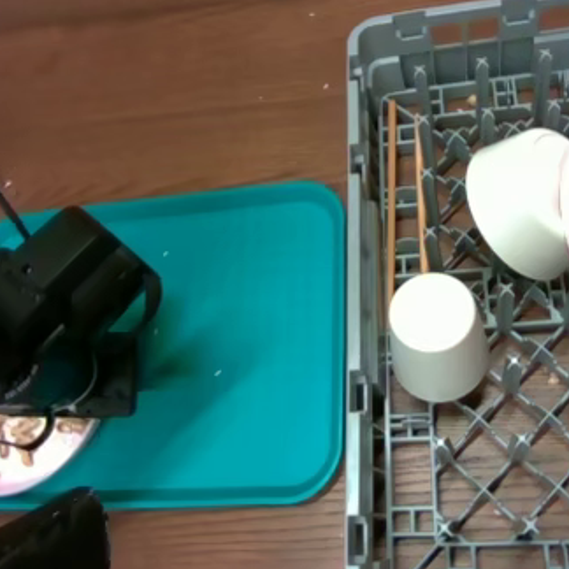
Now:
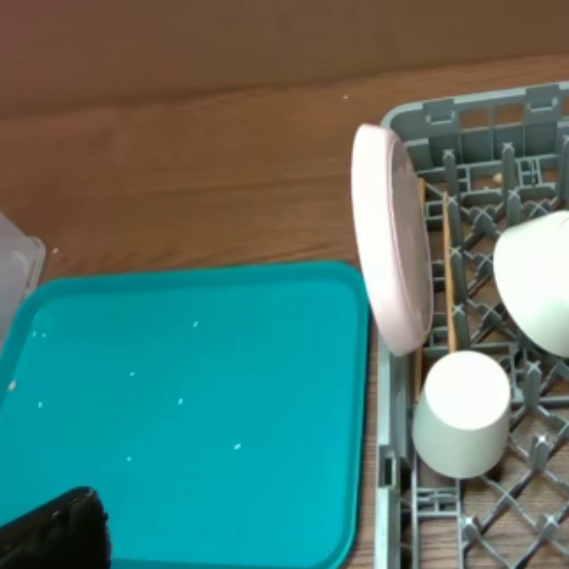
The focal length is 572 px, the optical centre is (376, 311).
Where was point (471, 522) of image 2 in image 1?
[443, 444]
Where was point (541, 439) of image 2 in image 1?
[513, 361]
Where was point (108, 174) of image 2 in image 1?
[60, 101]
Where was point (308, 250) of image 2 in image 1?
[275, 178]
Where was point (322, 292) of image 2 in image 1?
[296, 215]
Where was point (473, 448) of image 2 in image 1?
[446, 373]
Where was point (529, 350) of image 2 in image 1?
[502, 275]
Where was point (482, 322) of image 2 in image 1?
[455, 247]
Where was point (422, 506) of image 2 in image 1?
[395, 432]
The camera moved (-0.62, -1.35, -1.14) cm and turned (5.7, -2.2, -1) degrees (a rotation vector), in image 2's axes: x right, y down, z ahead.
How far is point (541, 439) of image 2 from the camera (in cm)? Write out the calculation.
In image 1: (513, 361)
Lens distortion: small
With the camera's turn undone = (513, 361) rotated by (-5.7, 2.2, 1) degrees = (537, 423)
Shift in y = 423 - 439 = -16 px
Pixels from centre = 423 - 311 = 112 px
Depth = (focal length × move down - pixels from centre × move ahead) / shift = (572 × (-1.35) - 112 × (-1.14)) / (-16) = (-772.2 - (-127.68)) / (-16) = -644.52 / (-16) = 40.3 cm
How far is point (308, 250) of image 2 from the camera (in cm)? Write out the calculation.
In image 1: (275, 178)
Lens distortion: small
With the camera's turn undone = (275, 178) rotated by (-5.7, 2.2, 1) degrees = (301, 236)
Shift in y = 236 - 250 = -14 px
Pixels from centre = 236 - 311 = -75 px
Depth = (focal length × move down - pixels from centre × move ahead) / shift = (572 × (-1.35) - (-75) × (-1.14)) / (-14) = (-772.2 - 85.5) / (-14) = -857.7 / (-14) = 61.3 cm
